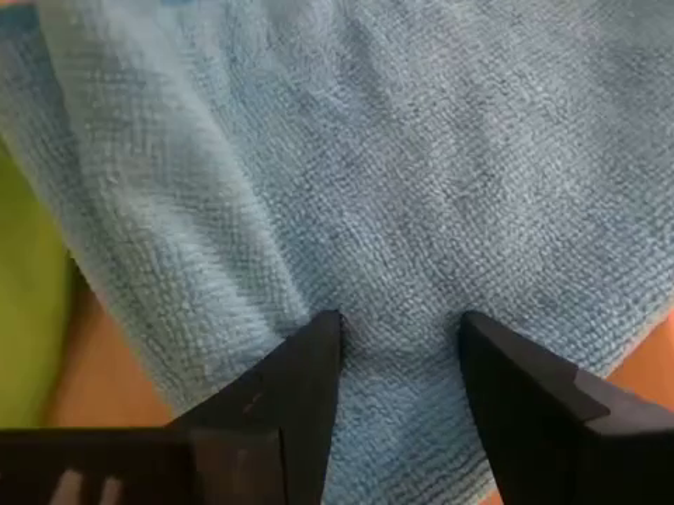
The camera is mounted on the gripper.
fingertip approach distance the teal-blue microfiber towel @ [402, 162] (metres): 0.02
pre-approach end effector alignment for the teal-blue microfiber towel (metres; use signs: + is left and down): [+0.00, -0.04]
